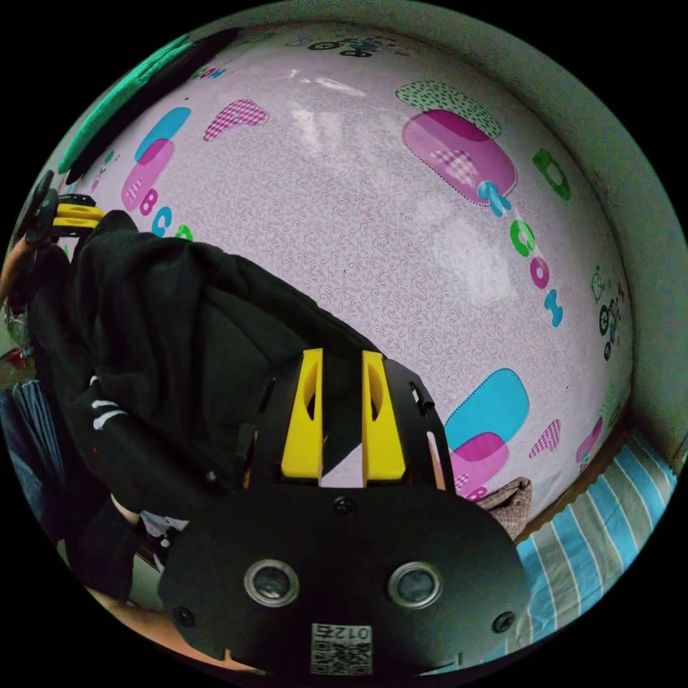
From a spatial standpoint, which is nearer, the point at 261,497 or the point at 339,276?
the point at 261,497

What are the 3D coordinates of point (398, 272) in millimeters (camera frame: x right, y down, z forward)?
(44, -64, 157)

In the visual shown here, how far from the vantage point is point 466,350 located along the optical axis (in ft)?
0.567

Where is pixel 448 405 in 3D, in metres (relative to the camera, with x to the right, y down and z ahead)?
(0.107, 0.058, 0.189)

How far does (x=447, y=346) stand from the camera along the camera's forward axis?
173 mm

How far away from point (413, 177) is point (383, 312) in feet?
0.423

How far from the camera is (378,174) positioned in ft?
0.442

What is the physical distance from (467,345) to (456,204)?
0.435 feet

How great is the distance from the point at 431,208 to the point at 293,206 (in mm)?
120

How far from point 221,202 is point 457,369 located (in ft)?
0.931

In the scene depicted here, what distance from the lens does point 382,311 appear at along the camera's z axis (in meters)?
0.166

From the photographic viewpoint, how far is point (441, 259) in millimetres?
153

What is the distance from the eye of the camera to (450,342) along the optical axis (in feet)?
0.563

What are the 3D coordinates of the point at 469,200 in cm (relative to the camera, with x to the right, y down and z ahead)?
(11.6, -14.0, 13.6)

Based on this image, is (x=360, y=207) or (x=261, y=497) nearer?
(x=261, y=497)

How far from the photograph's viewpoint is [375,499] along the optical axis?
46 millimetres

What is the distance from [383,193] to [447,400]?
0.668ft

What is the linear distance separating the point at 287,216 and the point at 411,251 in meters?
0.110

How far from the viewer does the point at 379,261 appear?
0.155m

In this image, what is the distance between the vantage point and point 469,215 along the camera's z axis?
140 mm

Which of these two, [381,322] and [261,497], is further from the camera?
[381,322]
